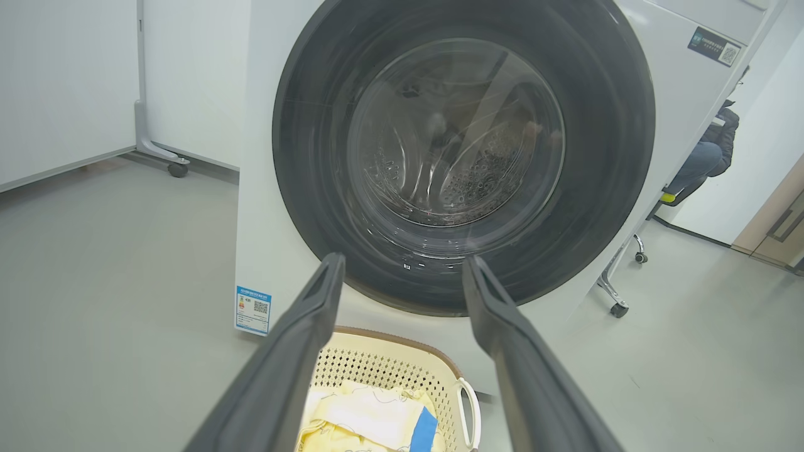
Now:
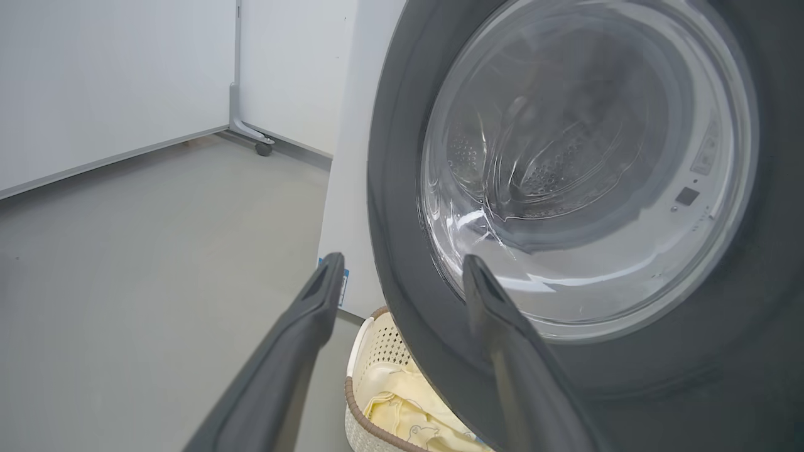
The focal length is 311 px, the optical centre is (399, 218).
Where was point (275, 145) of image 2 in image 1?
[191, 165]
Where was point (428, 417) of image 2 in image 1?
[361, 439]
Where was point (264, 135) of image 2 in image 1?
[177, 155]
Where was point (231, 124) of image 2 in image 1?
[138, 145]
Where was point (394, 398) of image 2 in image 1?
[325, 425]
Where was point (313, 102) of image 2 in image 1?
[232, 118]
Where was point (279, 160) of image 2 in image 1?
[196, 180]
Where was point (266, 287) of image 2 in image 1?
[181, 323]
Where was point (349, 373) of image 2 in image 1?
hidden
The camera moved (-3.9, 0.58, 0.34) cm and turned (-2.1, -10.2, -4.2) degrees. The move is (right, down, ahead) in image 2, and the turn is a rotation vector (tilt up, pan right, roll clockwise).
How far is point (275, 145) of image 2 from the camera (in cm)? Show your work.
In image 1: (191, 165)
Lens distortion: small
Corrected for the turn = (191, 165) rotated by (2.1, 10.2, 4.2) degrees = (266, 147)
Shift in x = 266 − 275 = -9 px, too small to triangulate
Depth by eye ≈ 125.1 cm
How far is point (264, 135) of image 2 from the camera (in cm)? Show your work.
In image 1: (177, 155)
Lens distortion: small
Corrected for the turn = (177, 155) rotated by (2.1, 10.2, 4.2) degrees = (255, 137)
Shift in x = 255 − 264 = -9 px, too small to triangulate
Depth by eye ≈ 120.5 cm
